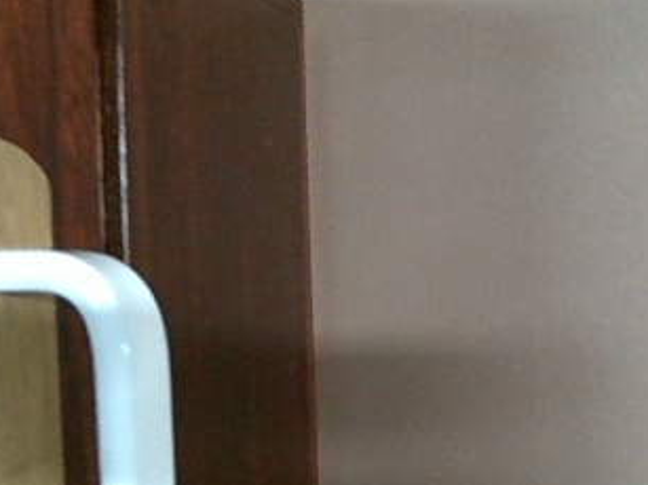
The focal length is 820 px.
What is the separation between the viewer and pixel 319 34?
0.295 metres

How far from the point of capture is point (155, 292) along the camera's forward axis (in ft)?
0.670

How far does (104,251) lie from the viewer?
0.612 ft

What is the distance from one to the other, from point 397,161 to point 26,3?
0.470 ft

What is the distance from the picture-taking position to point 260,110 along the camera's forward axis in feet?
0.866

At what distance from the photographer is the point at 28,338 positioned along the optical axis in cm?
15.9

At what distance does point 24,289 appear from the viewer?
14.8 centimetres

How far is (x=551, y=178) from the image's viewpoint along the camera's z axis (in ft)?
0.862

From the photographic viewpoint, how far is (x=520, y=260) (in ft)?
0.873

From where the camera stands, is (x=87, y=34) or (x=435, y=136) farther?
(x=435, y=136)

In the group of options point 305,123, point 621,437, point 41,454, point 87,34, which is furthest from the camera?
point 305,123

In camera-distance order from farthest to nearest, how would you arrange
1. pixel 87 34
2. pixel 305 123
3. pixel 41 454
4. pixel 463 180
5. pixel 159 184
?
pixel 305 123
pixel 463 180
pixel 159 184
pixel 87 34
pixel 41 454

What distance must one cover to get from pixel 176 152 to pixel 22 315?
0.072 meters

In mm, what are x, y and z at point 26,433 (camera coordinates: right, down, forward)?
(-57, 37, 157)

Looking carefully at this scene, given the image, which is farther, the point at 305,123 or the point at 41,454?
the point at 305,123

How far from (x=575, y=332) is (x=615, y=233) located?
0.034 m

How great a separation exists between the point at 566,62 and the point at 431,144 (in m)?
0.051

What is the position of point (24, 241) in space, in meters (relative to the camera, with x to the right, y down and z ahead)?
(-0.057, 0.000, 0.158)

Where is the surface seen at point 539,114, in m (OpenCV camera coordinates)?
(0.070, -0.041, 0.265)

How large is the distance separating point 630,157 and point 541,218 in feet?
0.108

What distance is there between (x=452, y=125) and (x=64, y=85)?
13.9 cm

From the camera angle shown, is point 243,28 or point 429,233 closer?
point 243,28

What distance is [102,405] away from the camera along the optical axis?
0.461 ft
